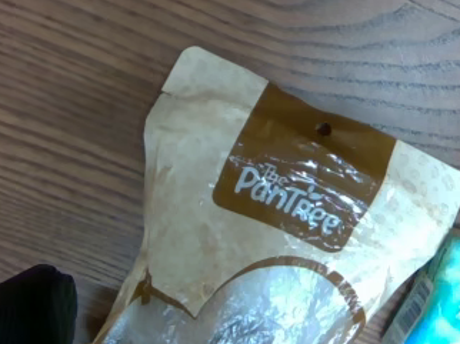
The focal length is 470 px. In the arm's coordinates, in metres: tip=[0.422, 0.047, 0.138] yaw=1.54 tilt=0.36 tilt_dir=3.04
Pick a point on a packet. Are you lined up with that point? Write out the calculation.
Packet: pixel (300, 207)
Going straight down, the gripper lands at: (281, 177)
Offset right in the picture ≈ 0.009 m
Offset up in the picture ≈ -0.015 m
Picture right, in the arm's axes = (cos(yaw), sin(yaw)) = (cos(1.54), sin(1.54)) = (0.031, 1.000)
Picture up, in the arm's axes = (-sin(yaw), cos(yaw)) = (-1.000, 0.031)
Move = offset right × picture right + offset up × picture up = 0.009 × (0.031, 1.000) + (-0.015) × (-1.000, 0.031) = (0.015, 0.009) m
Goal = tip + move = (0.422, 0.047) + (0.015, 0.009) = (0.437, 0.056) m
Distance to move = √(0.015² + 0.009²) = 0.017 m
Lined up (within 0.02 m)? 0.017 < 0.02, so yes
